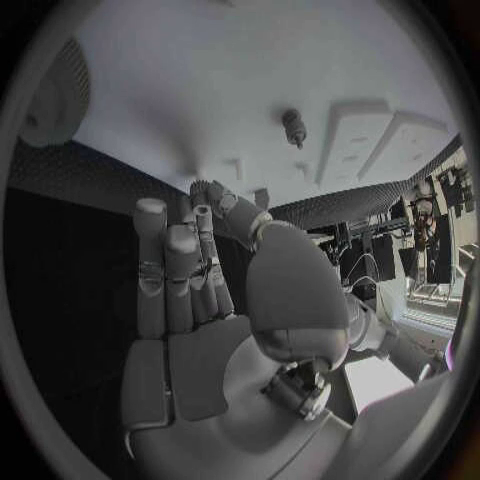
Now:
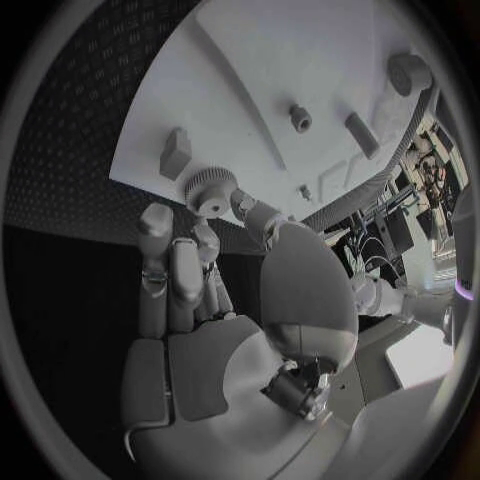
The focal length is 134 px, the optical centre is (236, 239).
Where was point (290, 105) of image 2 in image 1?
moved
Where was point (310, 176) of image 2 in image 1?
[312, 91]
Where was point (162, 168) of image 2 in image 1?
moved
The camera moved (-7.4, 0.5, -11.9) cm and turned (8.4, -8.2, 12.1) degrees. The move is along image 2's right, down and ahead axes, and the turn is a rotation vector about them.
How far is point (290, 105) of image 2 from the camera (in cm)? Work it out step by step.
In image 1: it moved, so can't triangulate
Estimated depth ≈ 7.2 cm
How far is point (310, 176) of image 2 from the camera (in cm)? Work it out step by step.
In image 1: (312, 91)
Lens distortion: too large to triangulate
Estimated depth ≈ 17.7 cm
